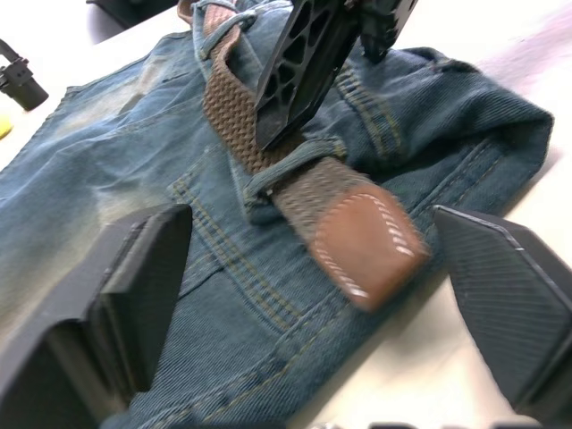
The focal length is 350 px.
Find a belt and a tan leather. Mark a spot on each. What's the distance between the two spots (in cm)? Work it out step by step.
Belt: pixel (356, 230), depth ≈ 12.3 cm
Tan leather: pixel (368, 246), depth ≈ 11.8 cm
Gap in the image plane ≈ 0.6 cm
Depth gap = 12.3 − 11.8 = 0.5 cm
Total distance = √(gap in the image plane² + depth gap²) = √(0.6² + 0.5²) = 0.8 cm
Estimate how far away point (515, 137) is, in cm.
14.8
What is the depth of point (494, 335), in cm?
7.3
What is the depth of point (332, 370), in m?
0.121
